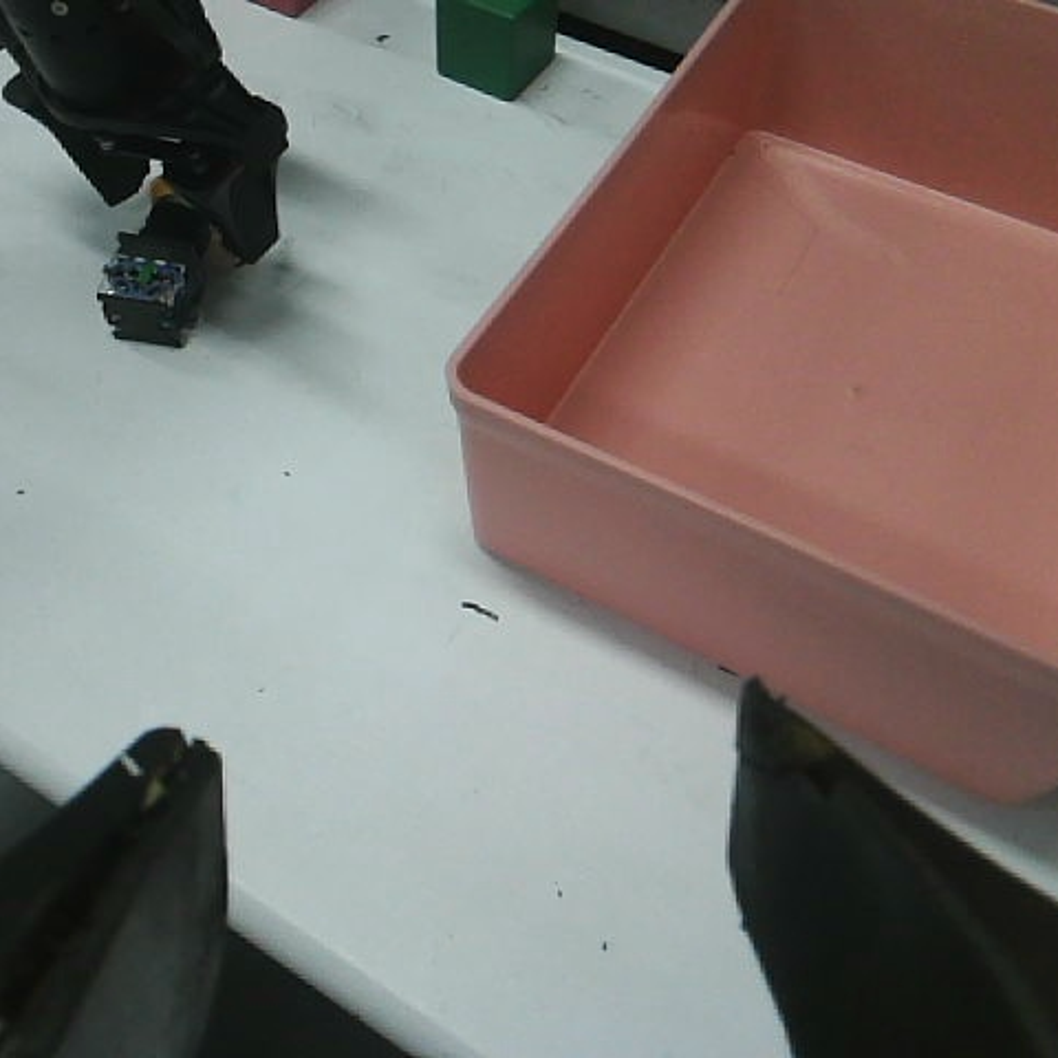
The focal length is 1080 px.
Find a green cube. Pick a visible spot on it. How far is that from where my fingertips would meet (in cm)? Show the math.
Where the fingertips would meet: pixel (477, 801), depth ≈ 11.7 cm
Green cube: pixel (492, 42), depth ≈ 56.5 cm
Forward = object depth − fingertip depth = 56.5 − 11.7 = 44.8 cm
Right of the fingertips ≈ 1.9 cm
Down from the fingertips ≈ -27.0 cm
Straight-line distance = √(forward² + right² + down²) = √(44.8² + 1.9² + (-27.0)²) = 52.3 cm
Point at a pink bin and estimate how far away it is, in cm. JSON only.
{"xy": [812, 397], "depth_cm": 47.1}
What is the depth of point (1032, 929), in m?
0.07
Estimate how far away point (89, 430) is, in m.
0.46
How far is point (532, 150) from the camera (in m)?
0.57
